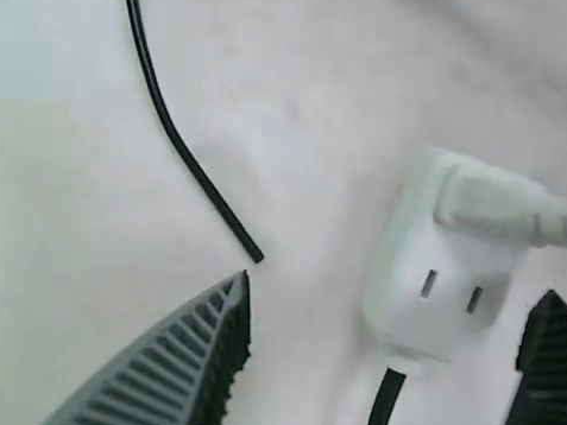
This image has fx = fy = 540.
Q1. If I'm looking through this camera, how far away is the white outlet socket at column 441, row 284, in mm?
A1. That's 129 millimeters.

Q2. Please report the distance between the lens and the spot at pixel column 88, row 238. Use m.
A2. 0.18 meters.

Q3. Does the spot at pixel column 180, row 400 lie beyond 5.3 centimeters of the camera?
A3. yes

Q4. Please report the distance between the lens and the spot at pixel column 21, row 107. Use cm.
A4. It's about 18 centimeters away.

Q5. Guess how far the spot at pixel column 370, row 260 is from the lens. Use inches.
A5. About 6 inches.

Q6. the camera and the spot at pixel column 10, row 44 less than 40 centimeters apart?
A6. yes

